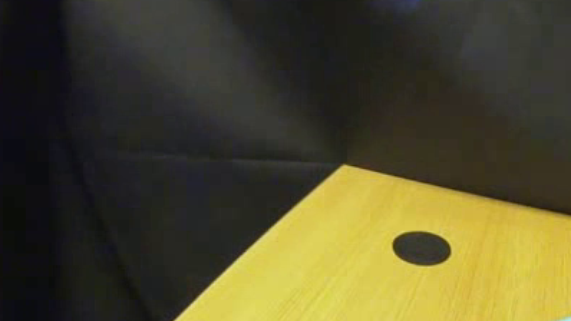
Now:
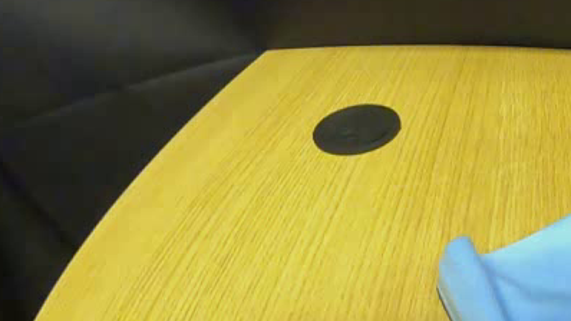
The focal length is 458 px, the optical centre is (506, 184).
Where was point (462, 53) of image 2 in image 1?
[491, 204]
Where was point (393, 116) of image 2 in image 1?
[446, 245]
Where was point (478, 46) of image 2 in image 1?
[503, 200]
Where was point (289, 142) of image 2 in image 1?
[375, 247]
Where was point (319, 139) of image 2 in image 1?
[396, 250]
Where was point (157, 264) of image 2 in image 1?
[280, 309]
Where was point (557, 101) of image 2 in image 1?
[551, 251]
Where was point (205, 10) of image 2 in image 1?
[310, 125]
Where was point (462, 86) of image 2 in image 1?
[490, 231]
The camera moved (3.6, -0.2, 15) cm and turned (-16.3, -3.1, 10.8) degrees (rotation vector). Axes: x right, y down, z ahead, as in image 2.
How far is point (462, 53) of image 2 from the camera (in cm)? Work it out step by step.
In image 1: (491, 204)
Lens distortion: too large to triangulate
Depth by eye: about 34.5 cm
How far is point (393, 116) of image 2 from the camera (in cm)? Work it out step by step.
In image 1: (446, 245)
Lens distortion: too large to triangulate
Depth by eye: about 27.4 cm
